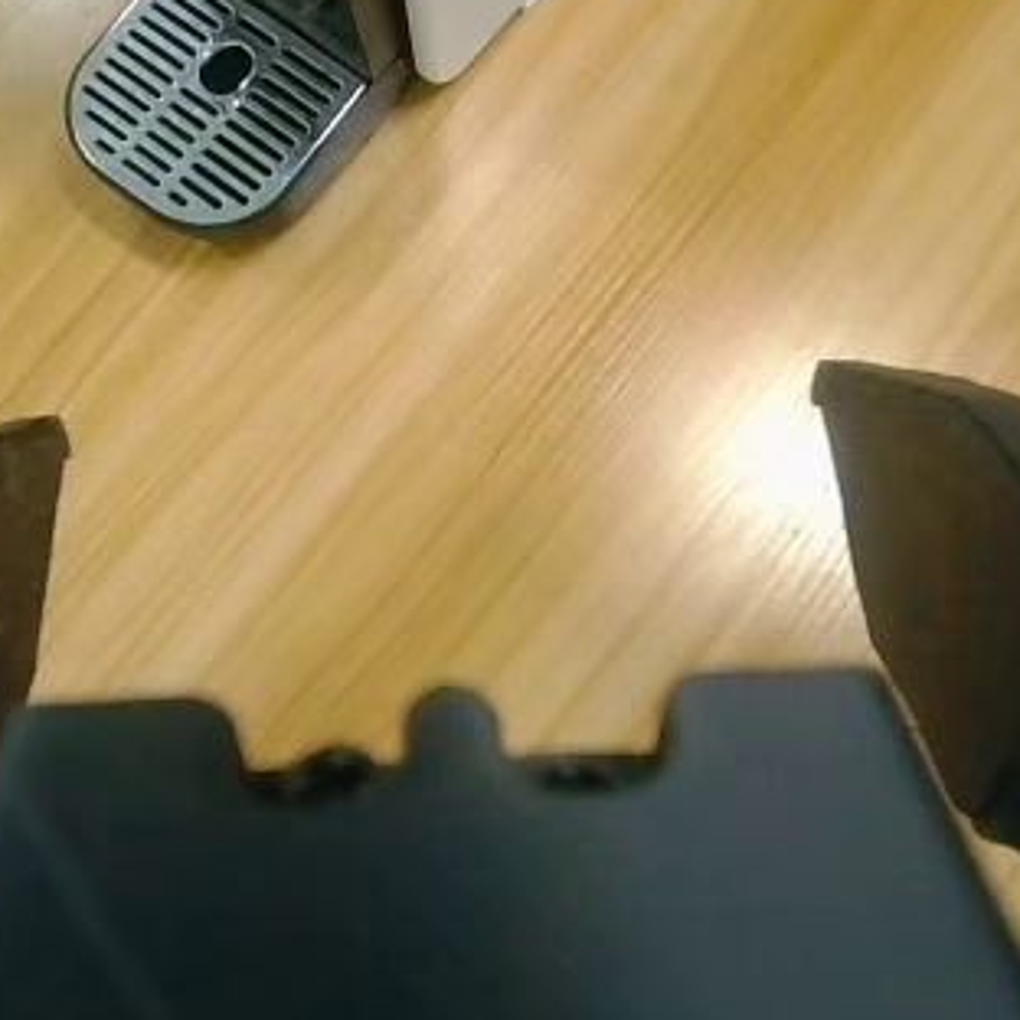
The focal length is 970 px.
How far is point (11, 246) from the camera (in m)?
0.33
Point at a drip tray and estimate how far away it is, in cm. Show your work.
Location: (201, 106)
Opposite edges: (101, 39), (305, 175)
Size in pixels = √((305 - 101)² + (175 - 39)²) = 245 px
Real size ≈ 8.3 cm
Distance from the camera = focal length × real size / size in pixels = 970 × 8.3 / 245 = 32.9 cm
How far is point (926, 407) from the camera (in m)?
0.10
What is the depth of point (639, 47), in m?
0.33
